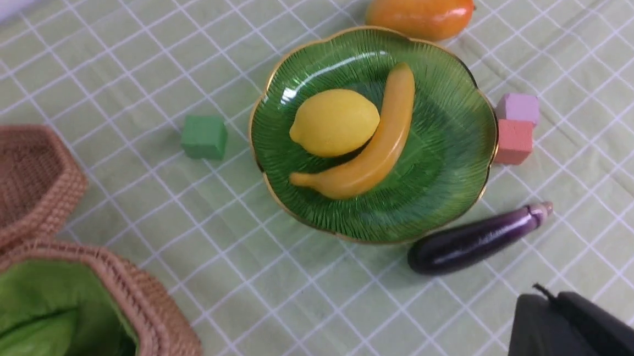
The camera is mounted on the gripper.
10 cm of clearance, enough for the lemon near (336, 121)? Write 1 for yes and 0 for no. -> 1
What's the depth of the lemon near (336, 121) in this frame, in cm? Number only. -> 47
